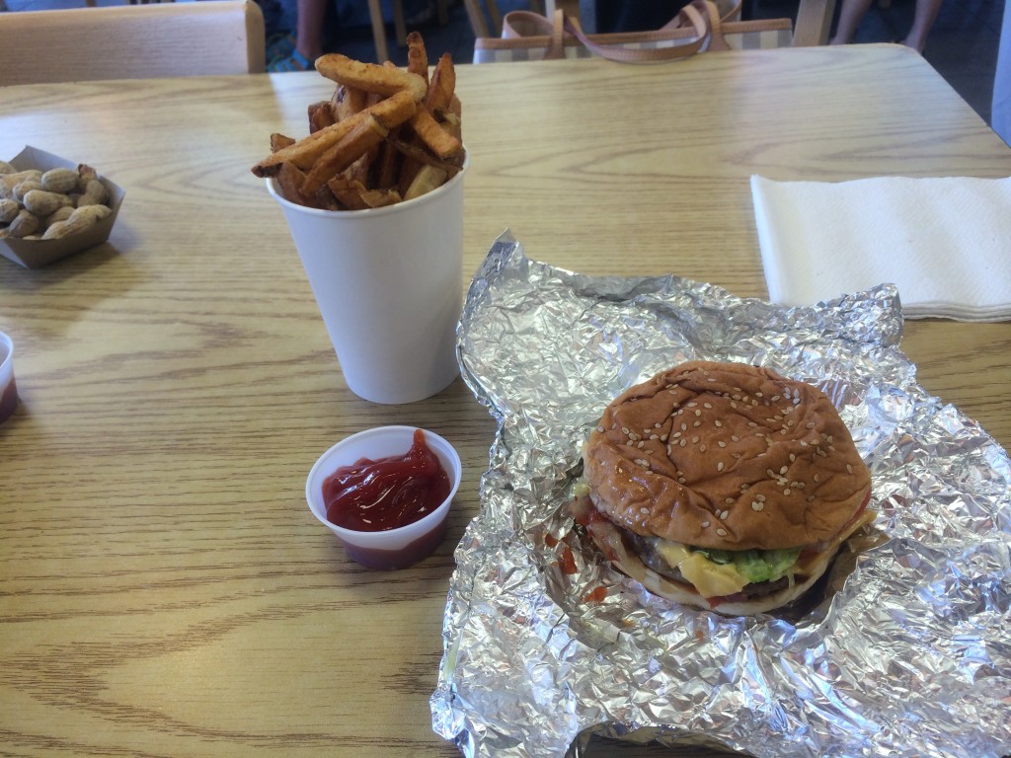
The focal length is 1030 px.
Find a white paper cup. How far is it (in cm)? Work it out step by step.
Location: (388, 289)
Endpoints: (370, 208), (413, 401)
Size in the image = sqrt((413 - 370)**2 + (401 - 208)**2) = 198 px
Real size ~ 9.2 cm
Distance from the camera = focal length * real size / size in the image = 1030 * 9.2 / 198 = 47.9 cm
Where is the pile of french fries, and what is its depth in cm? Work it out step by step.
Location: (372, 134)
Endpoints: (277, 187), (455, 88)
Size in the image = sqrt((455 - 277)**2 + (187 - 88)**2) = 204 px
Real size ~ 8.8 cm
Distance from the camera = focal length * real size / size in the image = 1030 * 8.8 / 204 = 44.4 cm
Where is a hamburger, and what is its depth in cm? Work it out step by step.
Location: (722, 487)
Endpoints: (584, 476), (870, 496)
Size in the image = sqrt((870 - 584)**2 + (496 - 476)**2) = 287 px
Real size ~ 12.1 cm
Distance from the camera = focal length * real size / size in the image = 1030 * 12.1 / 287 = 43.4 cm
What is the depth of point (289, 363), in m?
0.562
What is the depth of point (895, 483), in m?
0.467
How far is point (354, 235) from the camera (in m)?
0.449
